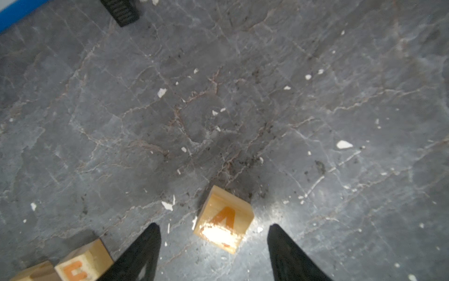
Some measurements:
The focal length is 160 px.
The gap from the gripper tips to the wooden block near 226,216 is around 1 cm.
